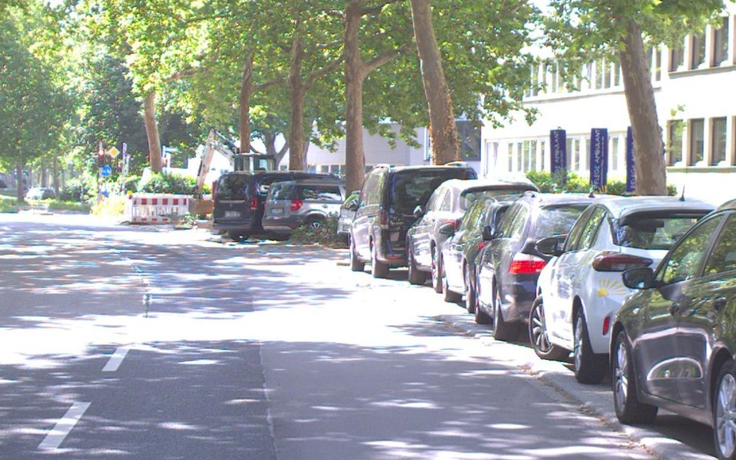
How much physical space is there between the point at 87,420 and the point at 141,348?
23.9ft

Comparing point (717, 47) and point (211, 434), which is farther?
point (717, 47)

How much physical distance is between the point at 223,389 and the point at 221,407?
0.85 meters

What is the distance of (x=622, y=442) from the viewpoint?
13.7 meters

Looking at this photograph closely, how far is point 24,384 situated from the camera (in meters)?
18.2

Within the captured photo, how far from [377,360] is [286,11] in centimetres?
4286

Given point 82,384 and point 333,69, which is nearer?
point 82,384

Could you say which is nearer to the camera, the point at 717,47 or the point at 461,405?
the point at 461,405

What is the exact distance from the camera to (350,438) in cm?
1410

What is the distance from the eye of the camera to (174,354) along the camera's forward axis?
70.4ft

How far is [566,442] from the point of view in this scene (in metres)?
13.8

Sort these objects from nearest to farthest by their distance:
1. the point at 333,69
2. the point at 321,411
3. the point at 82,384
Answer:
1. the point at 321,411
2. the point at 82,384
3. the point at 333,69

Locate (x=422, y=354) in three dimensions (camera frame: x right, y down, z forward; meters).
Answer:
(0.49, 1.12, 21.16)

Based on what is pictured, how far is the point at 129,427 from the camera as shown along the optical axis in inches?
579

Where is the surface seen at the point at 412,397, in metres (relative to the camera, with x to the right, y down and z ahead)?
(0.32, 1.20, 16.79)

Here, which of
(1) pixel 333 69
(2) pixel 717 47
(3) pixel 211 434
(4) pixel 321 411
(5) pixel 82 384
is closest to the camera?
(3) pixel 211 434

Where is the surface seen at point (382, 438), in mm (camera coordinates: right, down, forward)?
(85, 1252, 14075)

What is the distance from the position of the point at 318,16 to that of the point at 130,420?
179 feet

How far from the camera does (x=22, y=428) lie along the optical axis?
14813 mm

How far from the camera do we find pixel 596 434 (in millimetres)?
14251

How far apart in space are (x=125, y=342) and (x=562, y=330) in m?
5.03

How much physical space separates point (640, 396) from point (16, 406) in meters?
4.40

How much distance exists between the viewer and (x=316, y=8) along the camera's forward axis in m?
64.0
